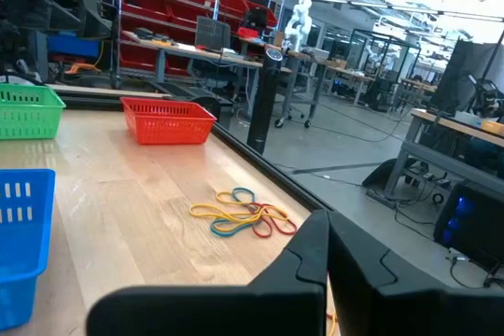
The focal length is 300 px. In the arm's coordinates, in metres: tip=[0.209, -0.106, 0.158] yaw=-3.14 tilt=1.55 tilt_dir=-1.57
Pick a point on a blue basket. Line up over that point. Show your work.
Blue basket: at (25, 185)
Spot straight below the gripper: below the picture
Offset right in the picture ≈ -0.247 m
Offset up in the picture ≈ 0.158 m
Picture right, in the arm's axes = (cos(yaw), sin(yaw)) = (cos(-3.14), sin(-3.14)) = (-1.000, -0.002)
Picture up, in the arm's axes = (-sin(yaw), cos(yaw)) = (0.002, -1.000)
Move = offset right · picture right + offset up · picture up = -0.247 · (-1.000, -0.002) + 0.158 · (0.002, -1.000) = (0.247, -0.158) m
Goal = tip + move = (0.209, -0.106) + (0.247, -0.158) = (0.456, -0.264) m
Distance to move = √(0.247² + (-0.158)²) = 0.293 m
Already lined up (within 0.02 m)? 0.293 ≥ 0.02, so no
